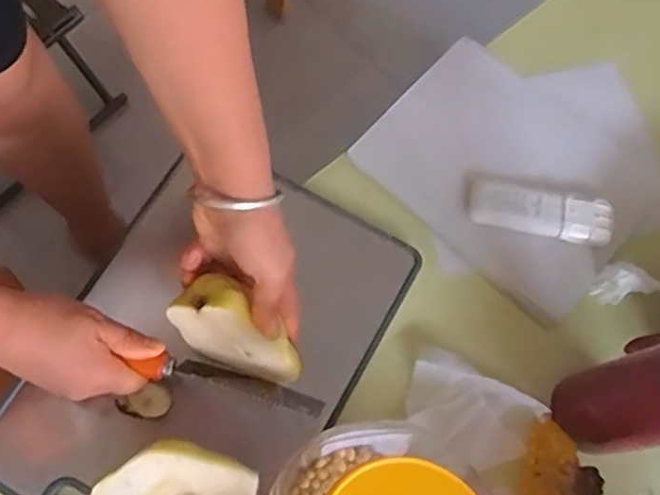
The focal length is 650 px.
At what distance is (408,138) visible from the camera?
668 millimetres

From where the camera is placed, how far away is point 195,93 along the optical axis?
0.39 m

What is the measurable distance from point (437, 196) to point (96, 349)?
1.132 feet

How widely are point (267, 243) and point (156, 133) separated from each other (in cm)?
85.7

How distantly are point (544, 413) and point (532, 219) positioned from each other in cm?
17.3

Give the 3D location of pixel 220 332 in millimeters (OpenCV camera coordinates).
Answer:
(-82, 63, 470)

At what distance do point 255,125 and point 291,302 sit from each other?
0.480ft

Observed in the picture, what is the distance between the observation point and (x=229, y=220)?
0.43 meters

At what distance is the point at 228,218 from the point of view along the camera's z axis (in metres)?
0.43

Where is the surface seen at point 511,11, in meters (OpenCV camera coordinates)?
(0.468, -0.616, 1.768)

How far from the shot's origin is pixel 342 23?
126.2 cm

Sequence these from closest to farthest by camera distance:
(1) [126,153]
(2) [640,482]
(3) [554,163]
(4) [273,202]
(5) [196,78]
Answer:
(5) [196,78]
(4) [273,202]
(2) [640,482]
(3) [554,163]
(1) [126,153]

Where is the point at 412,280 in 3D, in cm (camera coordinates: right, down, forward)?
(7.1, 2.9, 58.1)

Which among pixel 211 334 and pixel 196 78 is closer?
pixel 196 78

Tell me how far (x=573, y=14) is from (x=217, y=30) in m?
0.66

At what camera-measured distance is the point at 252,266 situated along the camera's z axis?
436 millimetres

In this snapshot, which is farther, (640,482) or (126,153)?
(126,153)

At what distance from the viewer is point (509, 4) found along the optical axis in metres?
1.78

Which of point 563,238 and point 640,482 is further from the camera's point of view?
point 563,238

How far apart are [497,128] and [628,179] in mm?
133

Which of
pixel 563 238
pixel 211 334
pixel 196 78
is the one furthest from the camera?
pixel 563 238

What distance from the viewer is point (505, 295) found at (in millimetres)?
599

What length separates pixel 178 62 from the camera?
383 mm
